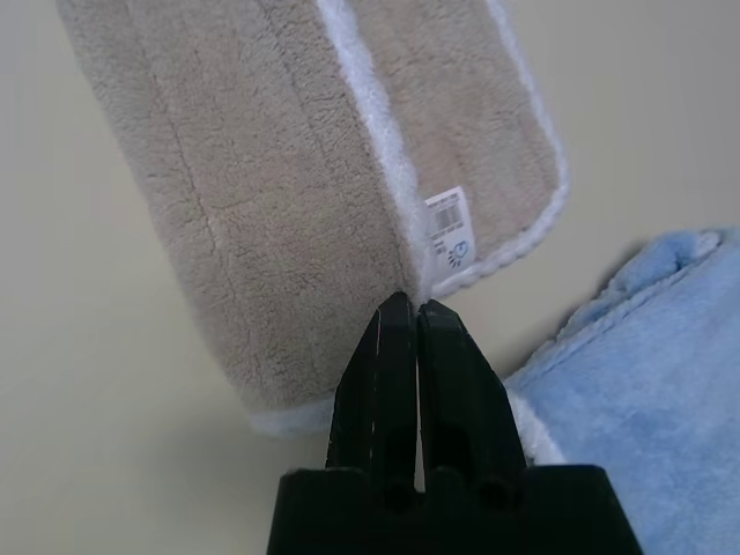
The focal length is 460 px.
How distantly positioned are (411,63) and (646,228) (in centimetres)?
13.9

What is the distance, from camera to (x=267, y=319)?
0.448 ft

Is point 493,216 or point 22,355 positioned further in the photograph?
point 493,216

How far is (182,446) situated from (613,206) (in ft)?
0.659

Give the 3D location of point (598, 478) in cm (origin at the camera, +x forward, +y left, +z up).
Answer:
(6.4, -3.3, -2.8)

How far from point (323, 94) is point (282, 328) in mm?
74

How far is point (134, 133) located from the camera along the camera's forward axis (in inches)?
5.18

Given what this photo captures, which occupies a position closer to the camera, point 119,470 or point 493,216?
point 119,470

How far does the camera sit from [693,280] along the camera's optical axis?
177 mm

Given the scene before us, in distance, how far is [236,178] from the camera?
0.136 m

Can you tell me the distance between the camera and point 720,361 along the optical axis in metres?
0.169

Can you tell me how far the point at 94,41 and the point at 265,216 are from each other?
0.071 meters

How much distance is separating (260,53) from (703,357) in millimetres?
187

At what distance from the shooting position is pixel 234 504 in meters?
0.138

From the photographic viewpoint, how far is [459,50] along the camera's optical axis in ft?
0.574

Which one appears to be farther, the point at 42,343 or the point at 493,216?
the point at 493,216

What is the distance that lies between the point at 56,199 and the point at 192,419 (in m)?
0.073

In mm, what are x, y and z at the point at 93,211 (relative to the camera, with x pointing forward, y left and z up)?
(127, 78, 19)

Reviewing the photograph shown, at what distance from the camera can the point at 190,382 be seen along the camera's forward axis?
0.443 feet

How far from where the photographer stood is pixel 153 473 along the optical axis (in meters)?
0.130

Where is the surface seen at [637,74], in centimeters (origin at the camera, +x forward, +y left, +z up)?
(22.0, -13.2, 10.0)
